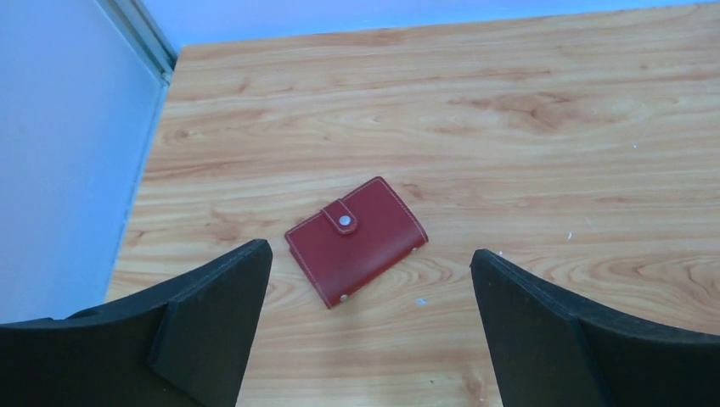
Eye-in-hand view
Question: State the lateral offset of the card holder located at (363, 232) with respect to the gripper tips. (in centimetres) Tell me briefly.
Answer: Maybe 0.4 cm left.

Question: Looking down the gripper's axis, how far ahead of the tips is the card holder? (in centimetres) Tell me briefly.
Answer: 10.5 cm forward.

